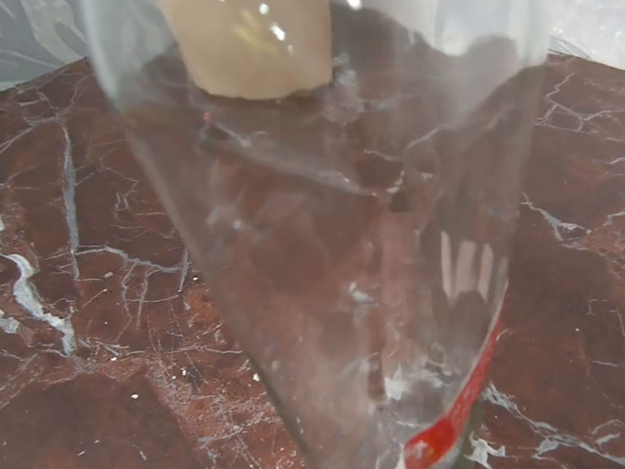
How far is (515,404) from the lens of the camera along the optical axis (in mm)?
195

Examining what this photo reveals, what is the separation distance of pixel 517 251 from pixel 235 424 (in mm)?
189

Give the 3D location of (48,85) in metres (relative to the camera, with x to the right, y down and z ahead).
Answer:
(-0.268, -0.143, 0.557)

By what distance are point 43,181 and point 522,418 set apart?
408mm

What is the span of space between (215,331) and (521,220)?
0.206 m

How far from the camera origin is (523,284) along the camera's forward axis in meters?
0.241

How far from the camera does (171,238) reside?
0.338m

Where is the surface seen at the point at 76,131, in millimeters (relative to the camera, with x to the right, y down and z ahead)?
(-208, -85, 474)

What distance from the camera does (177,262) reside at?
321mm

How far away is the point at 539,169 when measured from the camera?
1.011ft

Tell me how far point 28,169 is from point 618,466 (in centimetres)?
48.1

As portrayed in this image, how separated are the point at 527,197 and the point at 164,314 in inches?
9.84

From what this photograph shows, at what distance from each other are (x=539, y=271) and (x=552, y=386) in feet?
0.242

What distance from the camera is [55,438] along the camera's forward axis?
0.248 metres

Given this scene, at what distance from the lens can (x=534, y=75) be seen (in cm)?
39.7

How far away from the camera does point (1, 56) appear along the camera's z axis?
0.611 m

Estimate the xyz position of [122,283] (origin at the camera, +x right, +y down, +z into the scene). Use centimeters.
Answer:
(-11.8, 3.2, 31.7)

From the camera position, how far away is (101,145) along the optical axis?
17.62 inches
